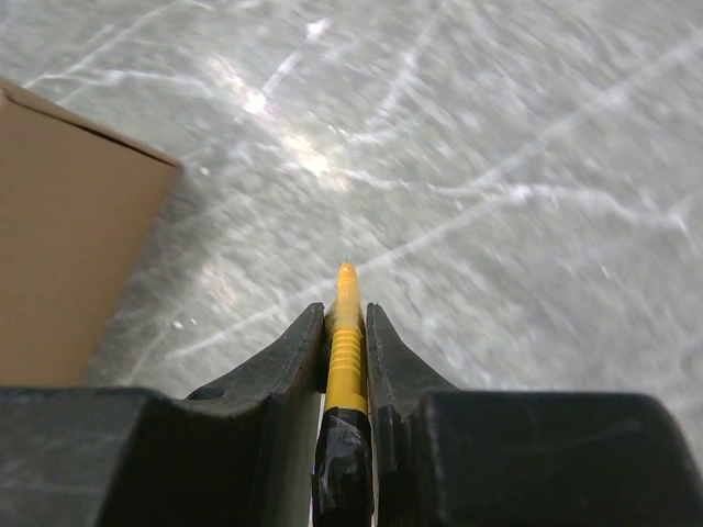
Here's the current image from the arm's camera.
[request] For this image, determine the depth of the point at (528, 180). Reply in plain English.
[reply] Close to 38.2 cm.
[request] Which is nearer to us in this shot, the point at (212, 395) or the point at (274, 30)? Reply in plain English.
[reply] The point at (212, 395), by the look of it.
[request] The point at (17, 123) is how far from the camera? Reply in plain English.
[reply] About 22.2 cm from the camera.
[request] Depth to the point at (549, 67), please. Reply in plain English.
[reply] Approximately 37.9 cm.
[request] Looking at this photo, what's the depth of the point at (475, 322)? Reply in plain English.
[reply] About 38.7 cm from the camera.
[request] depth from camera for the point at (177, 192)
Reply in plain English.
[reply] Maybe 39.4 cm.
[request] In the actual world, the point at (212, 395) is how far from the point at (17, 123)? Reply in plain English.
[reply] The distance is about 23.4 cm.
